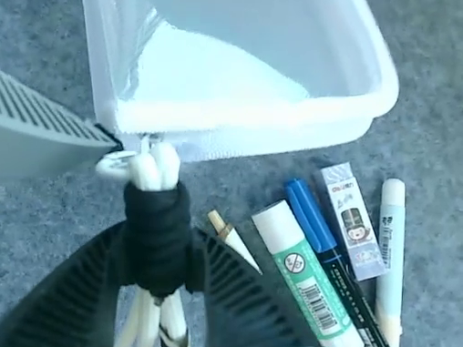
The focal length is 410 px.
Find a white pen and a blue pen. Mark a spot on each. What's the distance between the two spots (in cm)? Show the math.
White pen: at (393, 210), depth ≈ 21.8 cm
Blue pen: at (303, 206), depth ≈ 21.4 cm
Offset across the image ≈ 4.8 cm
Depth offset = 21.8 - 21.4 = 0.4 cm
Distance = √(offset across the image² + depth offset²) = √(4.8² + 0.4²) = 4.8 cm
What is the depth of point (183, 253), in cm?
11.7
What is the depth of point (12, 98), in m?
0.095
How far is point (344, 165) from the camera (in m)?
0.217
